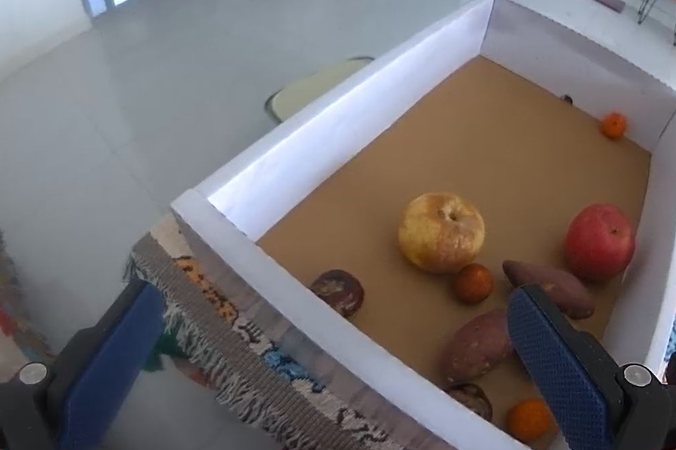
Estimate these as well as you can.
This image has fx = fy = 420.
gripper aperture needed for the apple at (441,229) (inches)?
2.6 in

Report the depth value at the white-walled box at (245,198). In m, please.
0.288 m

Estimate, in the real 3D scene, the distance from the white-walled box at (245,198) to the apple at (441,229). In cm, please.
14.2 cm

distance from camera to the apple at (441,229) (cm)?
29.4 cm

